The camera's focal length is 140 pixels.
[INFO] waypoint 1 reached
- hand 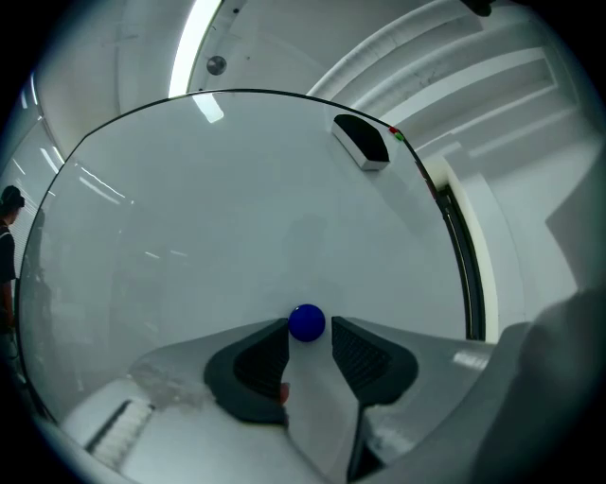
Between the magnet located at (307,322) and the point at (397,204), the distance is 7.9 in.
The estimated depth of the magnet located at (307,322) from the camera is 3.8 in.
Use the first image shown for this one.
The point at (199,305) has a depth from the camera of 3.7 in.
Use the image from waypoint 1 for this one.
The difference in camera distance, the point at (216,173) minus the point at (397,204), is -2.1 in.
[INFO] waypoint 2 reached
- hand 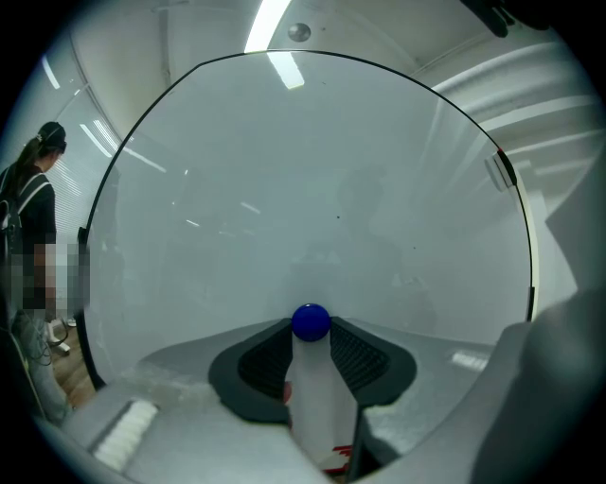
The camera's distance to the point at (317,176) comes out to 5.0 in.
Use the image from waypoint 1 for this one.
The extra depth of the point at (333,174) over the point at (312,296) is 2.2 in.
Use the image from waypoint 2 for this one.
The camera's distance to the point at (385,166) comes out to 5.3 in.
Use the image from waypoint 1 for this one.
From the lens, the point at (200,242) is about 4.3 in away.
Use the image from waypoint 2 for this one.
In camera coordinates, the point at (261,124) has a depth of 5.5 in.
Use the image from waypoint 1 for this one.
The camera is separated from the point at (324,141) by 7.9 in.
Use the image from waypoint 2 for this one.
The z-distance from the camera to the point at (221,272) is 4.3 in.
